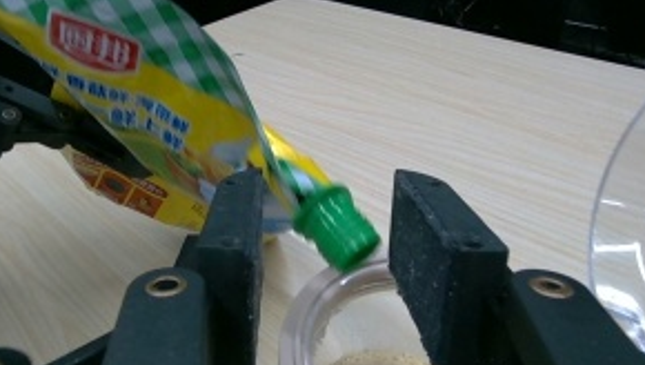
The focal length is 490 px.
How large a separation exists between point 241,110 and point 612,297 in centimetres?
12.1

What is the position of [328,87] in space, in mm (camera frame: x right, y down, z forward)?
(5, -93, 475)

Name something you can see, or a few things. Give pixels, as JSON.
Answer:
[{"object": "green screw cap", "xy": [339, 230]}]

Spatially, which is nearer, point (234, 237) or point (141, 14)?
point (234, 237)

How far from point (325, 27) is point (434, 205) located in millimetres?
557

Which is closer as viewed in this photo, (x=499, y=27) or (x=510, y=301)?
(x=510, y=301)

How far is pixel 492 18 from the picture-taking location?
1977 millimetres

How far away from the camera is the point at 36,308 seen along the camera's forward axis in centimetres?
26.3

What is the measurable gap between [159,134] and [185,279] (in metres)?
0.112

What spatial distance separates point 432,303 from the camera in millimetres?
83

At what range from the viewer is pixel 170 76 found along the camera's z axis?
15.2 cm

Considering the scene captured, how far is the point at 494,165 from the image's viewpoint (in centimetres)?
37.1

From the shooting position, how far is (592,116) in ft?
1.409

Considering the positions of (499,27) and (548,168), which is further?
(499,27)

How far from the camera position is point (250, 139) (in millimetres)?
167

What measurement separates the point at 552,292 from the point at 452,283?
0.045 ft

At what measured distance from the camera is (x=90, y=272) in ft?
0.931

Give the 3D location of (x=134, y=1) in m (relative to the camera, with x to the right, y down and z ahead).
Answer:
(-0.055, -0.053, 0.137)
